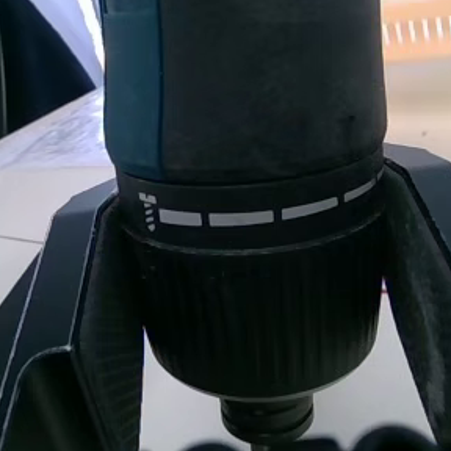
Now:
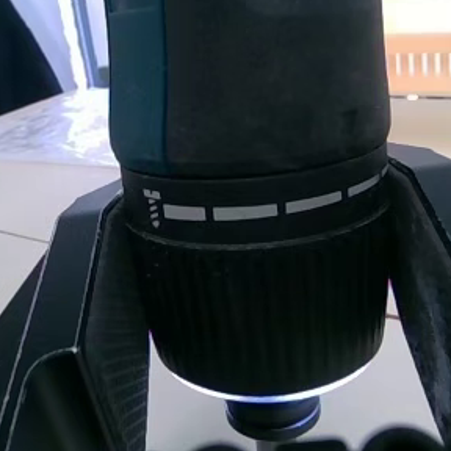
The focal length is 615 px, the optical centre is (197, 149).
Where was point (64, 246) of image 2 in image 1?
on the gripper
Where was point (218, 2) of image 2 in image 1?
moved
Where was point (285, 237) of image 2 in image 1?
moved
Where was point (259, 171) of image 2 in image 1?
moved
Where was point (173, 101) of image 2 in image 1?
moved
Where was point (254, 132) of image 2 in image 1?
moved
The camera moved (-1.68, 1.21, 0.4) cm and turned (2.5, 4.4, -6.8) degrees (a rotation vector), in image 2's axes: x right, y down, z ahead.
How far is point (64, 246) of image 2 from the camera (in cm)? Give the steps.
In image 1: it moves with the camera, so can't triangulate
Depth by eye ≈ 7.4 cm
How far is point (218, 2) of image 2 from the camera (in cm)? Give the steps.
In image 1: it moved, so can't triangulate
Depth by eye ≈ 6.8 cm
